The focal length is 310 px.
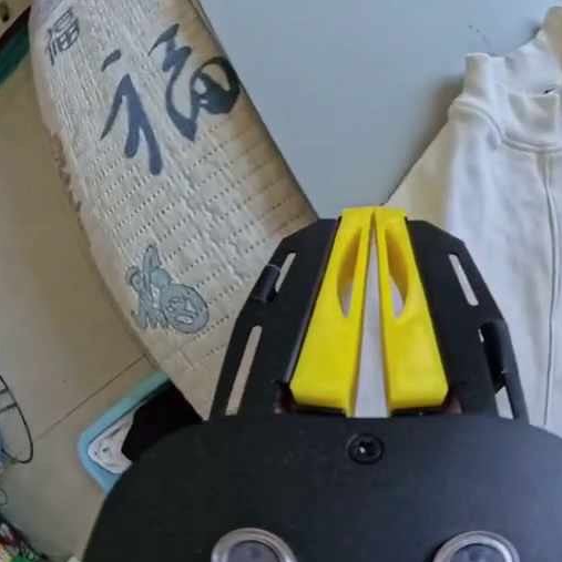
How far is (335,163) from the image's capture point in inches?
6.83

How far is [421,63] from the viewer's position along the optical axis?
0.157m

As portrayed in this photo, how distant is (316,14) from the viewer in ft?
0.536

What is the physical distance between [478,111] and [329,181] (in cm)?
10.2

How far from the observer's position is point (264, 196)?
0.194 m

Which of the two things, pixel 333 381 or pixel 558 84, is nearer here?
pixel 333 381

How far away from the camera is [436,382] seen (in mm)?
62

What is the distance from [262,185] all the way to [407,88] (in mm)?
115

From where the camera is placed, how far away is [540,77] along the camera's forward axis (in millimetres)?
137

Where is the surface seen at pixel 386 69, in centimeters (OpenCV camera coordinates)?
(6.2, -13.7, 16.1)

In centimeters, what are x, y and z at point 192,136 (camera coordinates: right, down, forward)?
(-6.6, -9.4, 20.0)

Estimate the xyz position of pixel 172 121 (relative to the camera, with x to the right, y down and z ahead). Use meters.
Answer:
(-0.084, -0.106, 0.201)

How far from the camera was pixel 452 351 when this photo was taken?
66mm

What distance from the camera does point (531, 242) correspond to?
0.518 feet

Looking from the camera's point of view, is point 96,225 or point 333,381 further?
point 96,225

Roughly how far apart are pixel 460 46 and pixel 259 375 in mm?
238

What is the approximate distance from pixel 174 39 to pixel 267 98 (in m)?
0.106

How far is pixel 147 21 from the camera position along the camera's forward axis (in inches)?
7.64

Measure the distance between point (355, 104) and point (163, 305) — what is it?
0.619 ft

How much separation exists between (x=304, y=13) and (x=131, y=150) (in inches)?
6.25
